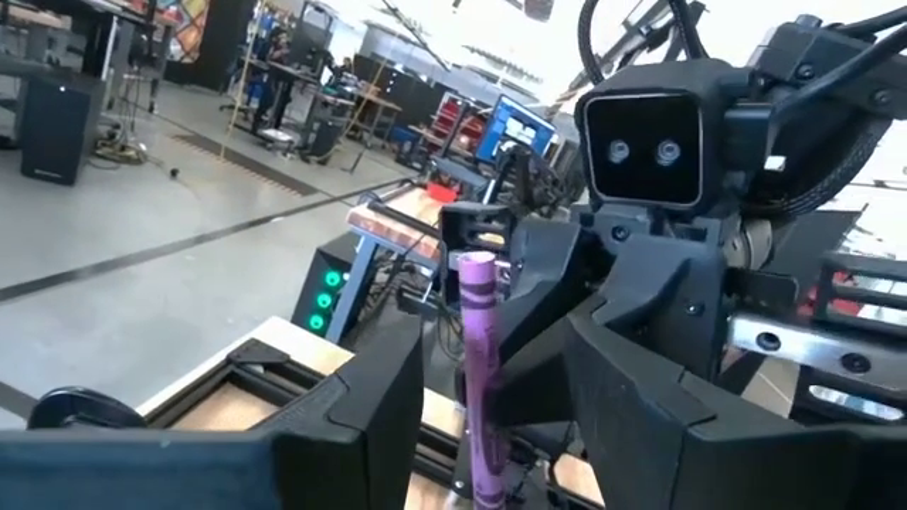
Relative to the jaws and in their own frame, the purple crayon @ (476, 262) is 0.005 m left, 0.018 m up and 0.004 m forward.
